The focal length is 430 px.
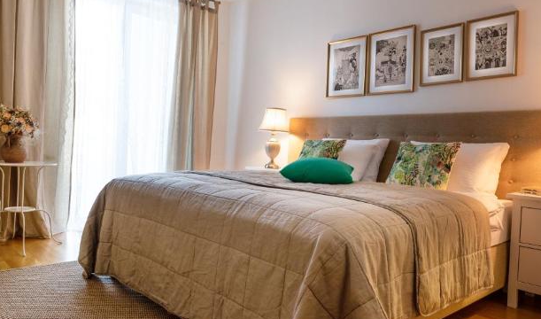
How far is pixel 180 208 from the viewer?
2.01 metres

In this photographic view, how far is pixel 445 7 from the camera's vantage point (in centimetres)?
338

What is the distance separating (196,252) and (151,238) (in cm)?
37

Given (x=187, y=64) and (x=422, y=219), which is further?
(x=187, y=64)

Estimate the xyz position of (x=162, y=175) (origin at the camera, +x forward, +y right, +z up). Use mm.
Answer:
(2461, -641, -92)

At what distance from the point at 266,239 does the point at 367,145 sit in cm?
202

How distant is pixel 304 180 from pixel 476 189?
111 cm

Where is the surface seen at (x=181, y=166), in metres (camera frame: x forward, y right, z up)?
(4.58, -0.98, -0.07)

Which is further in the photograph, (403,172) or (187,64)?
(187,64)

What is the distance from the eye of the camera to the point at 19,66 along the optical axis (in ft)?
10.7

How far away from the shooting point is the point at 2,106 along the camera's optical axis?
2989mm

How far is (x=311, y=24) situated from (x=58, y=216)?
300 centimetres

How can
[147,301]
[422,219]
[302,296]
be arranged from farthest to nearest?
[147,301]
[422,219]
[302,296]

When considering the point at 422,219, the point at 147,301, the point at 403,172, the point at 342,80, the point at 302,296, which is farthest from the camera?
the point at 342,80

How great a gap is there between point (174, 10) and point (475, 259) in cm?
368

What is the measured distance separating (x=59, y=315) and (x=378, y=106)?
2897 millimetres

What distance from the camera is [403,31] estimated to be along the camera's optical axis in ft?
11.8

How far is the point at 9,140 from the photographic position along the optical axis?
3.03m

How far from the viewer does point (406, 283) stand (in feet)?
5.62

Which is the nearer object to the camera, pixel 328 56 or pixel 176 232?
pixel 176 232

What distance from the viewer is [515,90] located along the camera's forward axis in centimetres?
306

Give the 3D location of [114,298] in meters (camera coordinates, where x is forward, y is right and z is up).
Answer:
(2.24, -0.85, -0.76)

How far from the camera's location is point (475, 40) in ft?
10.6
